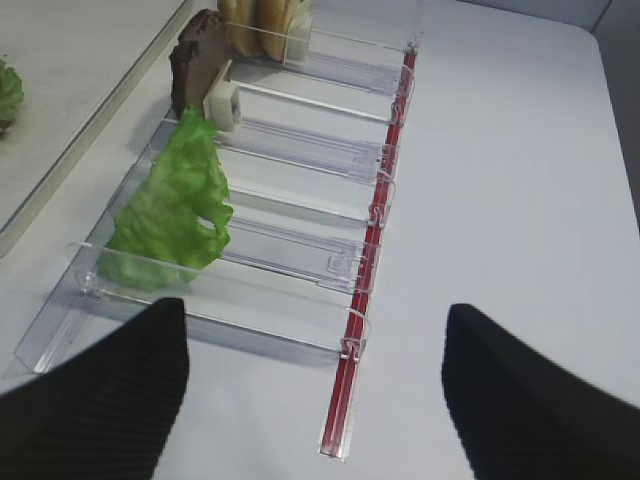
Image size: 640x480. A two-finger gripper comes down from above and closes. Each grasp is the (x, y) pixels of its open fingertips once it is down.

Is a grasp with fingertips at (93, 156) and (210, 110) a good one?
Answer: No

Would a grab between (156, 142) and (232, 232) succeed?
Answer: Yes

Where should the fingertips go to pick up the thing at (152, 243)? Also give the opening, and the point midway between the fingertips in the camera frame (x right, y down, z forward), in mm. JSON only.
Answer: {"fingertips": [[89, 239], [222, 160]], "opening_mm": 90, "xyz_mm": [-94, -17, 284]}

